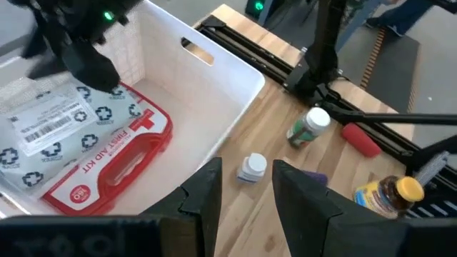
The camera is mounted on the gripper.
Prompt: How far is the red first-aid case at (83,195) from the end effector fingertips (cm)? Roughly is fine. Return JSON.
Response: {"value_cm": 37}

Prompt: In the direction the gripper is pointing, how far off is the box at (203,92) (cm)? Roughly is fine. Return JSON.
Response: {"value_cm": 42}

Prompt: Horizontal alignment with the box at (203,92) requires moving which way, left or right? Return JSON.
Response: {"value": "left"}

